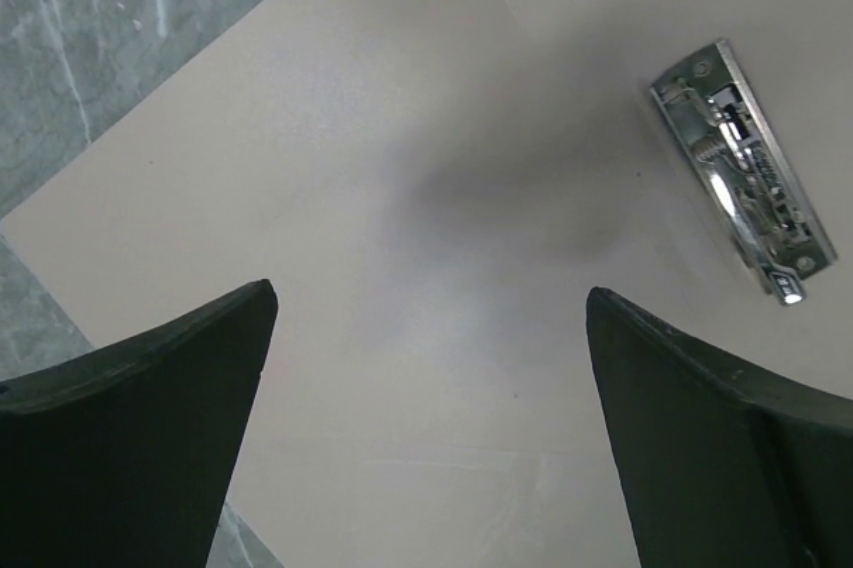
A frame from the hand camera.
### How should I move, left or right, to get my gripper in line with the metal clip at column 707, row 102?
It's right for the metal clip at column 707, row 102.

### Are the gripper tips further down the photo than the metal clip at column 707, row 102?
Yes.

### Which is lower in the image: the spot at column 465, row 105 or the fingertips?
The fingertips are lower in the image.

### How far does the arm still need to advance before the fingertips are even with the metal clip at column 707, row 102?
Looks like 87 mm.

